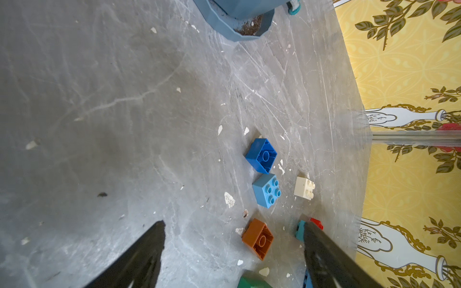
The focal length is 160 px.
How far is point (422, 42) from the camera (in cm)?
43.4
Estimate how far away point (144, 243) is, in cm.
7.5
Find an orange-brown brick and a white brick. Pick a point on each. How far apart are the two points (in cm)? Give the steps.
Orange-brown brick: pixel (258, 237), depth ≈ 20.3 cm
White brick: pixel (304, 187), depth ≈ 28.3 cm
Difference across the image ≈ 10.0 cm
Depth difference = 28.3 − 20.3 = 8.0 cm
Total distance = √(difference across the image² + depth difference²) = √(10.0² + 8.0²) = 12.8 cm
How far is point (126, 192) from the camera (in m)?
0.13
